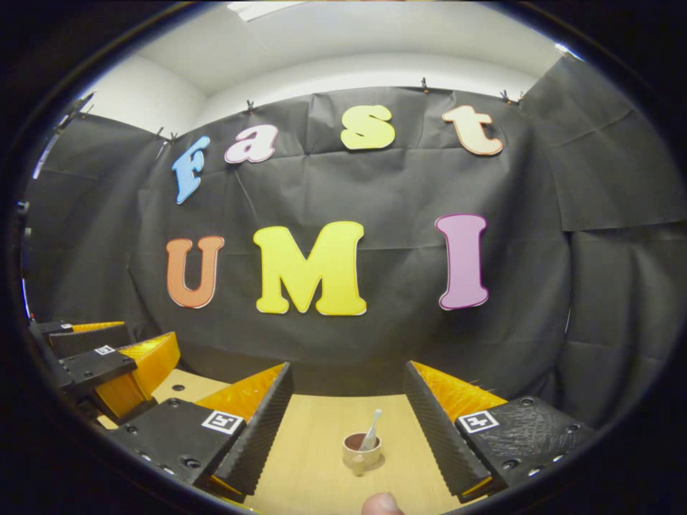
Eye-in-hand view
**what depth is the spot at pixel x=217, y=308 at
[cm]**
I'd estimate 73.3 cm.

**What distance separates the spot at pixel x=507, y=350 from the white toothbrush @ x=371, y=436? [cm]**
Roughly 57.1 cm in a straight line.

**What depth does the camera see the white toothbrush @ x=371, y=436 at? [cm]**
Maybe 31.1 cm.

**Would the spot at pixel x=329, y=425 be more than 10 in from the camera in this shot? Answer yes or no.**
yes

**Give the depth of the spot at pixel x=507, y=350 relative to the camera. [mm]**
About 572 mm from the camera.

